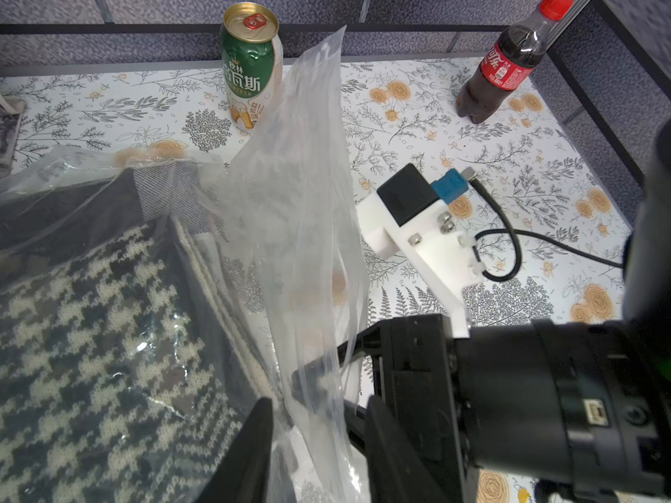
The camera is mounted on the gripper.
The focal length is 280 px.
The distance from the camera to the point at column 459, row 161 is 43.9 cm.
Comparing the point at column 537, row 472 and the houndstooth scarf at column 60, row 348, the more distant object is the houndstooth scarf at column 60, row 348.
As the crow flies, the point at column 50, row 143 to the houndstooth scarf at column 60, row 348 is 26.2 cm.
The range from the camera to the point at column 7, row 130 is 27.9 cm.
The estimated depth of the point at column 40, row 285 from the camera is 16.8 cm.
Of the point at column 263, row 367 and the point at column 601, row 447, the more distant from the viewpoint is the point at column 263, row 367.
